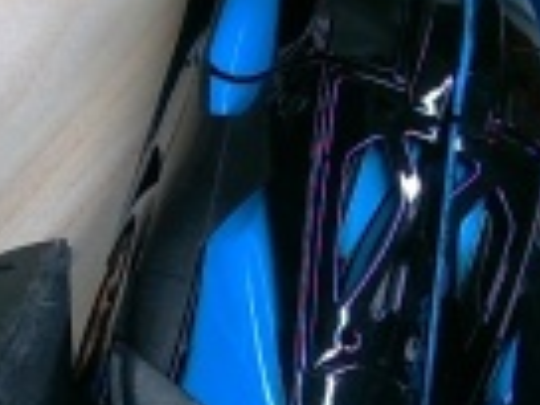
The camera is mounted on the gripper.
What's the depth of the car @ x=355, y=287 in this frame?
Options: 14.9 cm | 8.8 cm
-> 8.8 cm
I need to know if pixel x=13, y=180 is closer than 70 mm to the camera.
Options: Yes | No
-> No
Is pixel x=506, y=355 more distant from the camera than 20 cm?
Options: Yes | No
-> No
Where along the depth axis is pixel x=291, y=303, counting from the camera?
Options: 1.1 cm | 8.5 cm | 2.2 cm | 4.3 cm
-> 8.5 cm
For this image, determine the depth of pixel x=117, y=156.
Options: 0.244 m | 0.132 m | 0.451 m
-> 0.132 m
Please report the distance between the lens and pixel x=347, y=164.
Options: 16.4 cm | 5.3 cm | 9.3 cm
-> 9.3 cm
